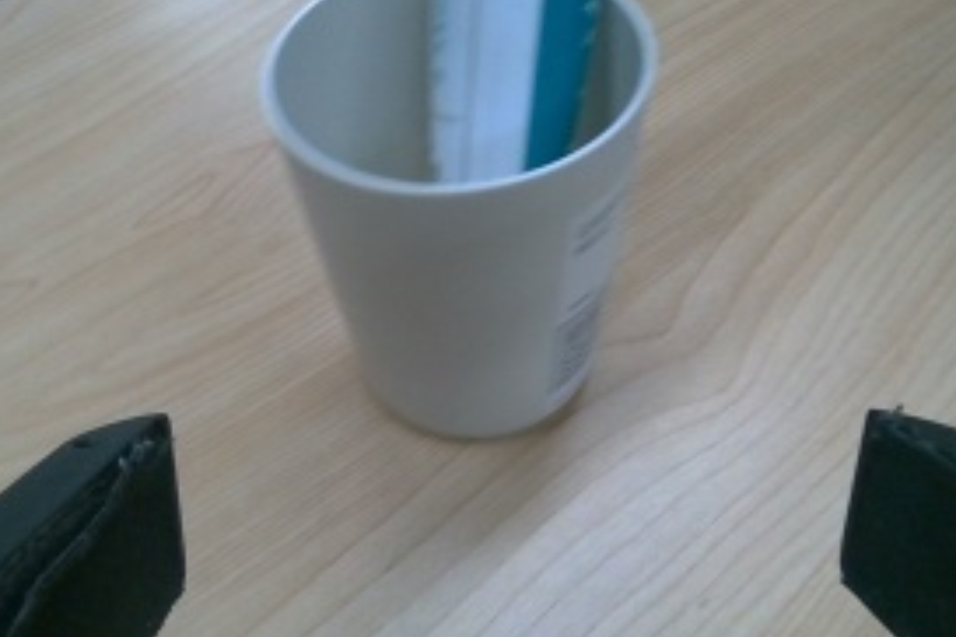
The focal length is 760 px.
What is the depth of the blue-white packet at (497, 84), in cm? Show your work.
Real size ≈ 3.3 cm
Opposite edges: (428, 84), (586, 84)
Size in the image = 586 - 428 = 158 px
Distance from the camera = focal length * real size / size in the image = 760 * 3.3 / 158 = 15.9 cm
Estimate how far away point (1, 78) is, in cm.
32.8
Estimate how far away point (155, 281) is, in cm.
25.5
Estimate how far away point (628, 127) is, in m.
0.136
